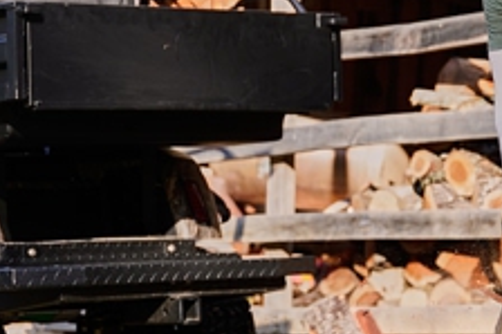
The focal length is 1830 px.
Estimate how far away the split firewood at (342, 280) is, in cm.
1014.8
